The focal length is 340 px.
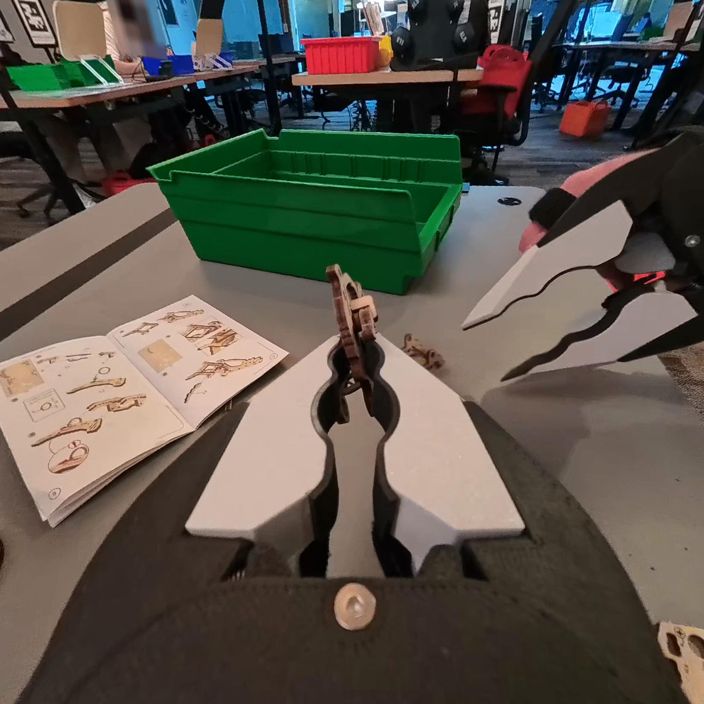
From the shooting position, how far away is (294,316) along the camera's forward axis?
33.1cm

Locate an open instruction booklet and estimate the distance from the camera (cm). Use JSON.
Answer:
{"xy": [129, 396], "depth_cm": 25.0}

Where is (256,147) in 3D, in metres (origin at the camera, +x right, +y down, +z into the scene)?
(-0.132, -0.282, 0.494)

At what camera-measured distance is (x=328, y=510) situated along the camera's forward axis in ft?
0.240

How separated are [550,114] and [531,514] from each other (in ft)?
21.399

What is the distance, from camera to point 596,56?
4.468 m

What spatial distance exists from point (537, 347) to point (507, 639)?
0.275 m

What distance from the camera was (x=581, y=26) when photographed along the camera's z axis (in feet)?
15.270

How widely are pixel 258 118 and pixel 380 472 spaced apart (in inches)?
207.45

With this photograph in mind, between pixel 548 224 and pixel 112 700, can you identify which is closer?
pixel 112 700

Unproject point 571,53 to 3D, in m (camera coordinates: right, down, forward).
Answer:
(2.865, -3.837, 4.588)

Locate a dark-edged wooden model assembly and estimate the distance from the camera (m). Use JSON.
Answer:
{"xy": [352, 317], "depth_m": 0.132}

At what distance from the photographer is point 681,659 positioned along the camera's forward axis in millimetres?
127

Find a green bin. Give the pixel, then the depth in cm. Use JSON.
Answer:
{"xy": [312, 213], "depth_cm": 31.8}

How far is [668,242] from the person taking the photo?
176 millimetres

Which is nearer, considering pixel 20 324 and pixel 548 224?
pixel 548 224

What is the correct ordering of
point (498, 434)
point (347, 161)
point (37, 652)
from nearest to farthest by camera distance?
point (498, 434)
point (37, 652)
point (347, 161)

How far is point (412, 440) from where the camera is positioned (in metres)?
0.081

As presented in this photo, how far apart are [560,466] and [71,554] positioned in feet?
0.913

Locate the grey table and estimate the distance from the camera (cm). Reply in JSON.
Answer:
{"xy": [565, 470], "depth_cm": 19.6}

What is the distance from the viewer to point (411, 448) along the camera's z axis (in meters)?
0.078
